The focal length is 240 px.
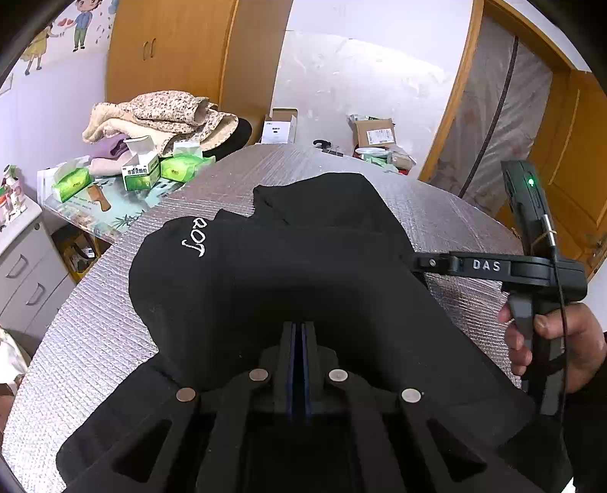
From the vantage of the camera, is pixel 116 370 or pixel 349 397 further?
pixel 116 370

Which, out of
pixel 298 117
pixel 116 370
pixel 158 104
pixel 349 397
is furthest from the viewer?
pixel 298 117

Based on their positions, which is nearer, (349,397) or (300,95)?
(349,397)

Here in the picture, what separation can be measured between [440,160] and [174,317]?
67.91 inches

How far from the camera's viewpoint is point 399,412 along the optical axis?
5.7 centimetres

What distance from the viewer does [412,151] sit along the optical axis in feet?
3.789

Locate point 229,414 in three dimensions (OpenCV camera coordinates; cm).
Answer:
(-2.2, 4.8, 5.3)

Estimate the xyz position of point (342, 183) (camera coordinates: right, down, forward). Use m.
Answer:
(0.047, -0.076, 0.272)

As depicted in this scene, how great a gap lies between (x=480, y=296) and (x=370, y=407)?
0.263 m

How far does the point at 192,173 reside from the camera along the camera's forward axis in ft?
1.705

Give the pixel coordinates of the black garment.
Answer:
(288, 273)

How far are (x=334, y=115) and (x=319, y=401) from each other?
136.9cm

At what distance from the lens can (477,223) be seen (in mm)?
405

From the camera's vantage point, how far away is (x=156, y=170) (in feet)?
1.697

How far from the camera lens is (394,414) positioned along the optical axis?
0.058 meters

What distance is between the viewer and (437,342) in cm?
13.9

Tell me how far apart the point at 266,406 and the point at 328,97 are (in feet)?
4.531

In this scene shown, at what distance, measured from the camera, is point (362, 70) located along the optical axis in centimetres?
96.2
